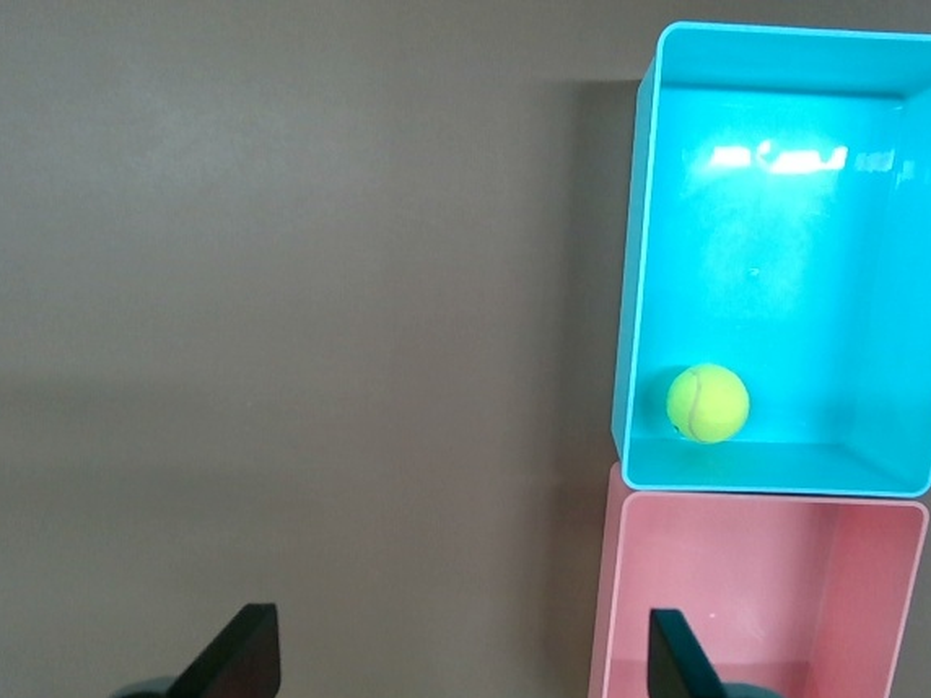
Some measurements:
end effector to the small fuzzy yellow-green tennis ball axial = 339 mm
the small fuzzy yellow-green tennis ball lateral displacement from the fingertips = right by 170 mm
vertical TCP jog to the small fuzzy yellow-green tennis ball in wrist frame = up by 13 mm
